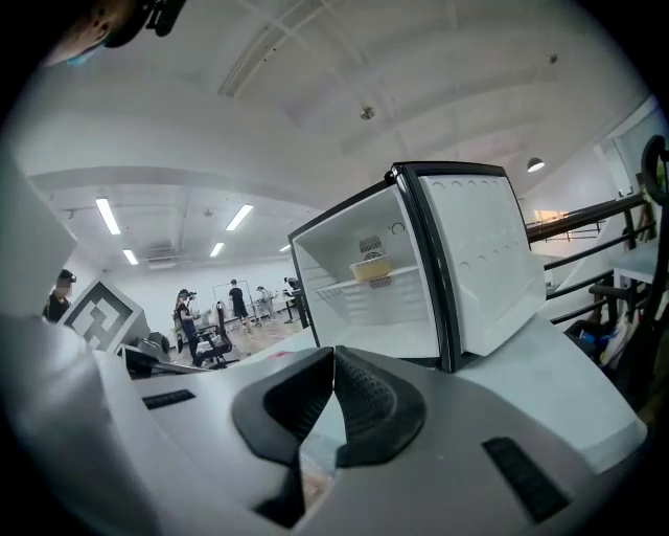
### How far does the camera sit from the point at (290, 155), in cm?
167.8cm

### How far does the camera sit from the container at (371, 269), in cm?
39.4cm

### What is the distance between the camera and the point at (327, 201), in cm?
226.7cm

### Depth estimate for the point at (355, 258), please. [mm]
627mm

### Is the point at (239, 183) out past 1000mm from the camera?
yes

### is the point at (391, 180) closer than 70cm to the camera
yes

